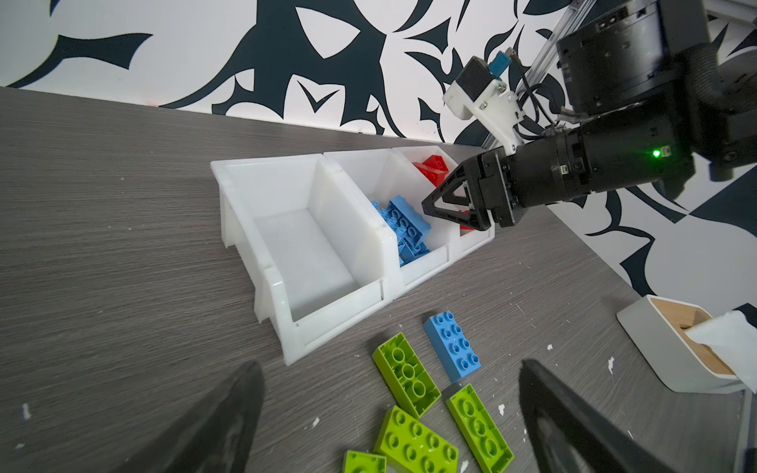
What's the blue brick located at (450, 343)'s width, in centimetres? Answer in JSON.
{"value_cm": 3.6}
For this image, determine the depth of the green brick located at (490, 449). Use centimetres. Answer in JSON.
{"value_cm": 24.5}
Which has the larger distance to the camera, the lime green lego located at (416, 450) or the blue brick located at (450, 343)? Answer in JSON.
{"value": "blue brick"}
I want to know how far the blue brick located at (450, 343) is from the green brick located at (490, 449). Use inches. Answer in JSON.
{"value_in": 3.5}
